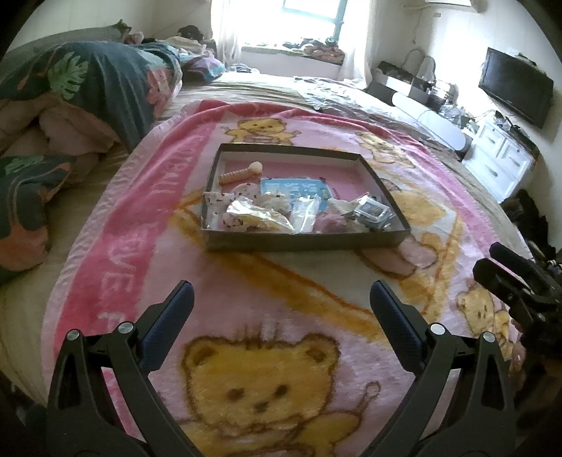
- What's the distance to the point at (x=136, y=252) from the camera position (inches)?
= 9.3
- How far are the shallow brown cardboard box located at (x=302, y=243) and the point at (x=213, y=245) from each other (inches)?
= 4.3
- Which is nearer to the camera, would you say: the blue card located at (x=295, y=188) or the point at (x=292, y=117)?
= blue card located at (x=295, y=188)
- In this picture, how far from the camera is the shallow brown cardboard box located at (x=302, y=243) (inches)?
= 10.4
- What's the camera depth reading for the pink teddy-bear blanket located at (x=266, y=281) (inches)?
= 9.5
- If you measured from the camera, would the point at (x=317, y=228) or the point at (x=255, y=403) be closer?
= point at (x=255, y=403)
- Report the point-to-point distance between the pink teddy-bear blanket located at (x=266, y=281) and the point at (x=317, y=228). Report lengths in inches.
= 3.9
- Is the point at (x=213, y=245) farther from the camera than the point at (x=338, y=128), or is it the other way around?
= point at (x=338, y=128)
